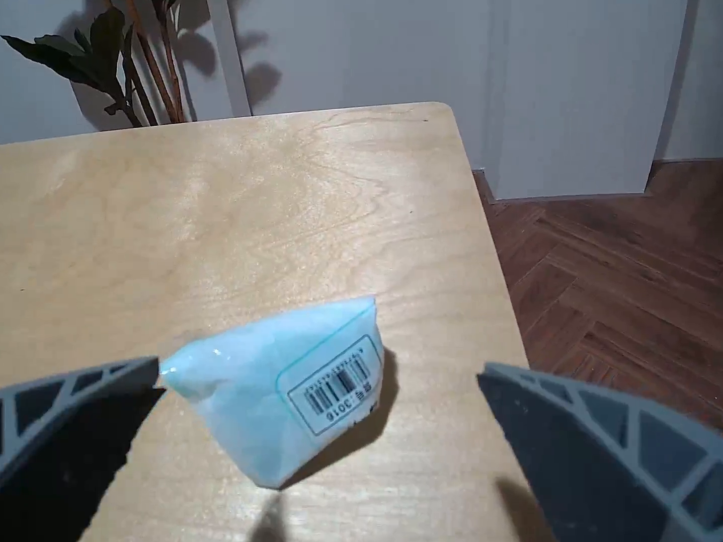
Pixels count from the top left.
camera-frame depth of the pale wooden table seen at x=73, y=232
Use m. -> 0.336 metres
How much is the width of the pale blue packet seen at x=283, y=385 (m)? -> 0.052 metres
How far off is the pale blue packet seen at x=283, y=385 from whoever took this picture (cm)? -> 16.8 centimetres
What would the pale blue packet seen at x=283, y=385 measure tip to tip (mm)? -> 77 millimetres
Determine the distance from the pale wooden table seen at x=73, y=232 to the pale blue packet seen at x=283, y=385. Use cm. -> 23.8 centimetres
